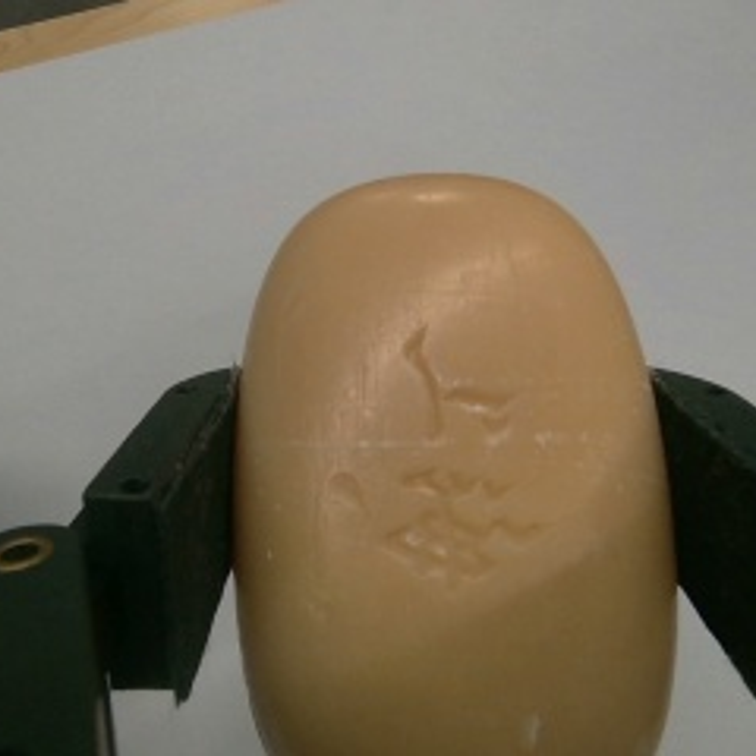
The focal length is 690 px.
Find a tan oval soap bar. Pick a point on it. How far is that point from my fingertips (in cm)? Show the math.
Where the fingertips would meet: pixel (427, 423), depth ≈ 11.4 cm
Tan oval soap bar: pixel (455, 559), depth ≈ 7.6 cm
Ahead = object depth - fingertip depth = 7.6 - 11.4 = -3.8 cm
Right of the fingertips ≈ 0.0 cm
Down from the fingertips ≈ 1.2 cm
Straight-line distance = √(ahead² + right² + down²) = √((-3.8)² + 0.0² + 1.2²) = 4.0 cm
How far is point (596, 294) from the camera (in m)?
0.09
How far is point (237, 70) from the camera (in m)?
0.35
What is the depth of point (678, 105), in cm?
34.8
